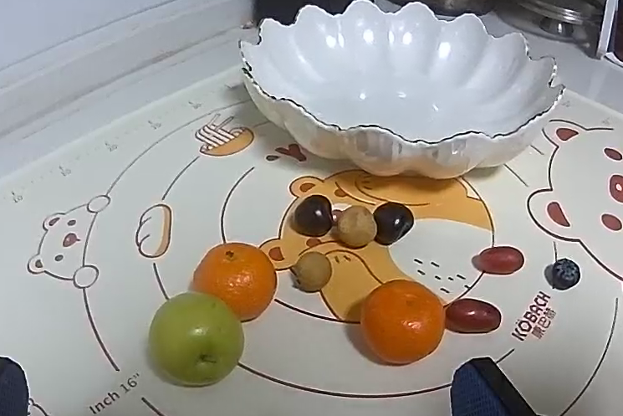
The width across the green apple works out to 5 centimeters.
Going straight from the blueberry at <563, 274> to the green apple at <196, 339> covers 23 centimeters.
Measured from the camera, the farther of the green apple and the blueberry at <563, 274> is the blueberry.
